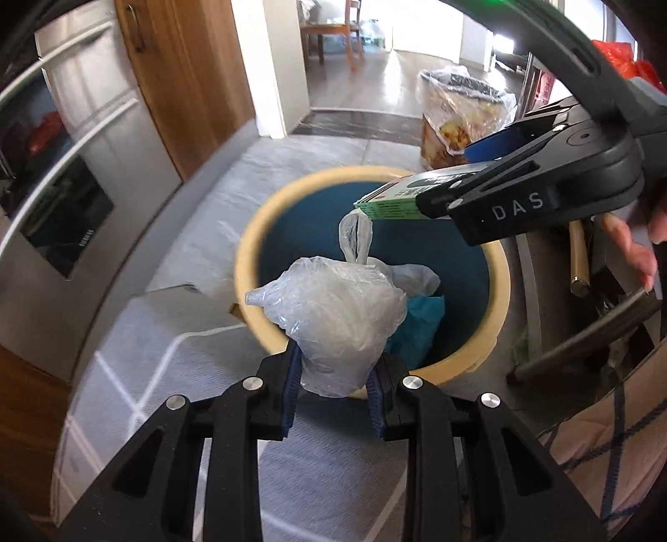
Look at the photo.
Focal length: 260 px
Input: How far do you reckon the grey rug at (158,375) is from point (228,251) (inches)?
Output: 16.3 inches
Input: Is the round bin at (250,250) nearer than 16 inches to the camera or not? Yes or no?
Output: yes
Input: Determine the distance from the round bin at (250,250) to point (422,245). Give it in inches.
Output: 8.7 inches
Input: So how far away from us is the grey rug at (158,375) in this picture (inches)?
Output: 7.8 inches
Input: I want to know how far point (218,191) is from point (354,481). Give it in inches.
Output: 30.7 inches
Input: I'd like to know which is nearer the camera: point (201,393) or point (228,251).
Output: point (201,393)
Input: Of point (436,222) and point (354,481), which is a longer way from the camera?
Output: point (436,222)
